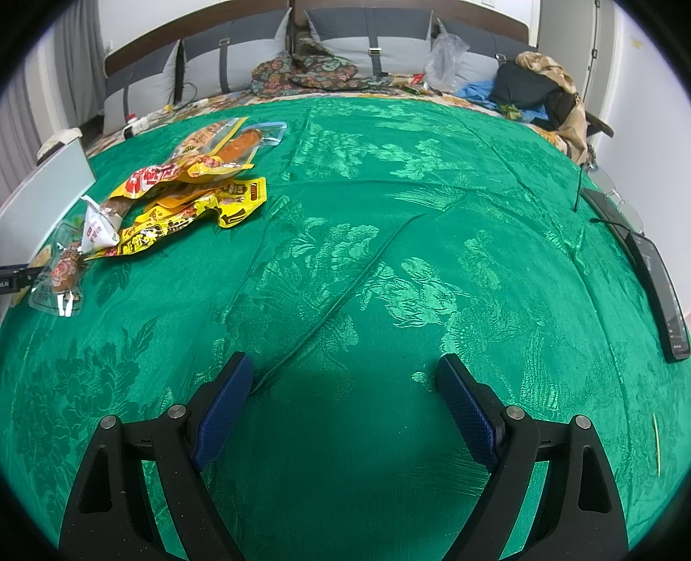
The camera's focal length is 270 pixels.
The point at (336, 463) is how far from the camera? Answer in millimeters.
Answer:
I'd estimate 93 mm.
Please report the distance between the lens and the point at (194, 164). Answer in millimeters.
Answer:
About 180 mm from the camera.
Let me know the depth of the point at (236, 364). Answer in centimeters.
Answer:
Its depth is about 9.8 cm.
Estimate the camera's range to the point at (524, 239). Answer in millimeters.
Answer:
Maybe 174 mm.
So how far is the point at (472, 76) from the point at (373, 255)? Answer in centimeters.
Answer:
It comes to 130.0 cm.
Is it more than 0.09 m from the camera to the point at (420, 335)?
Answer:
Yes.
